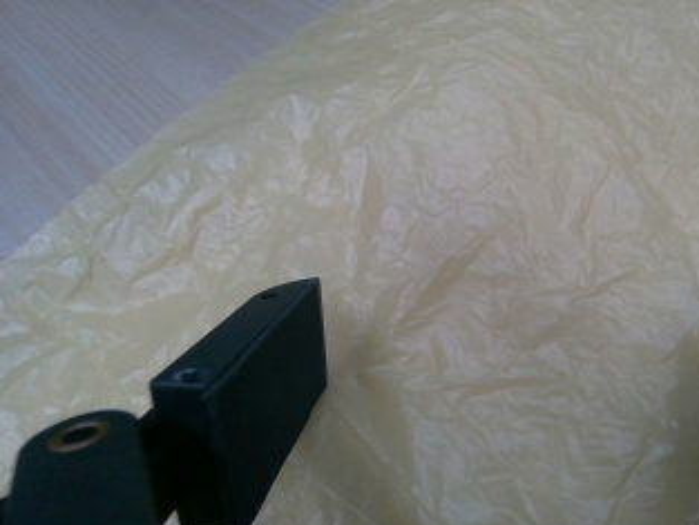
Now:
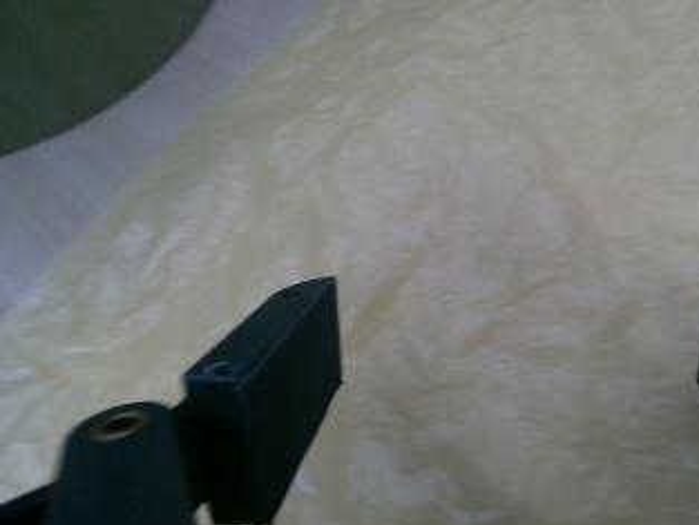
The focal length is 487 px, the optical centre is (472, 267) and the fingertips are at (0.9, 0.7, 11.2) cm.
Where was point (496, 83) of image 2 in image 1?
[571, 68]
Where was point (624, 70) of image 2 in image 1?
out of view
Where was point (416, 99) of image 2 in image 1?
[486, 74]
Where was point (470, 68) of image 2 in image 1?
[544, 50]
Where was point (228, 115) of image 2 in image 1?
[279, 71]
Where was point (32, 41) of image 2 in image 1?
out of view
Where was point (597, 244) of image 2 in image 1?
[678, 242]
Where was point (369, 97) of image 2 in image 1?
[436, 67]
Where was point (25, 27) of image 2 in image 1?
out of view
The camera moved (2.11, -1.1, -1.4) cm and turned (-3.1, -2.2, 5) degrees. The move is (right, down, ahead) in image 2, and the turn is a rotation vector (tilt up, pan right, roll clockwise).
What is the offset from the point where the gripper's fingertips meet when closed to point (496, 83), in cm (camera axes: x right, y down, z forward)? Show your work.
Same point in image 1: (571, 68)
Lens distortion: small
With the camera's turn undone = (571, 68) rotated by (3.1, 2.2, -5) degrees = (574, 26)
Disparity in x = 574 - 496 = 78 px
Pixels from centre = 574 - 472 = 102 px
Depth = (focal length * move right - pixels from centre * move ahead) / disparity = (487 * 2.11 - 102 * (-1.4)) / 78 = (1027.57 - (-142.8)) / 78 = 1170.37 / 78 = 15.0 cm
Right of the camera = (x - centre x) * depth / focal length = (496 - 472) * 15.0 / 487 = 0.7 cm
Down from the camera = (y - centre y) * depth / focal length = (83 - 267) * 15.0 / 487 = -5.7 cm
From the fingertips = (right, down, depth) - fingertips = (0.7, -5.7, 15.0) - (0.9, 0.7, 11.2) = (-0.2, -6.4, 3.8) cm
Would closing now pinch that exact spot? no
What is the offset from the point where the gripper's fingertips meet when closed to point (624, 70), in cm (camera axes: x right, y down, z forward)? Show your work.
Same point in image 1: out of view, so can't triangulate
Depth ~ 15.2 cm
Right of the camera = (x - centre x) * depth / focal length = (624 - 472) * 15.2 / 487 = 4.7 cm
Down from the camera = (y - centre y) * depth / focal length = (70 - 267) * 15.2 / 487 = -6.1 cm
From the fingertips = (right, down, depth) - fingertips = (4.7, -6.1, 15.2) - (0.9, 0.7, 11.2) = (3.8, -6.8, 4.0) cm
Would closing now pinch that exact spot? no
